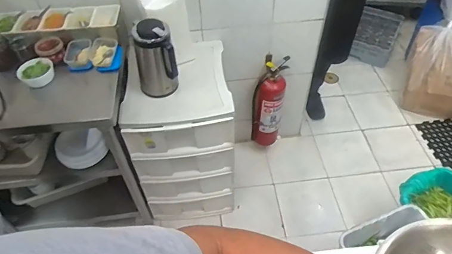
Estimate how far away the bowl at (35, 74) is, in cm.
114.9
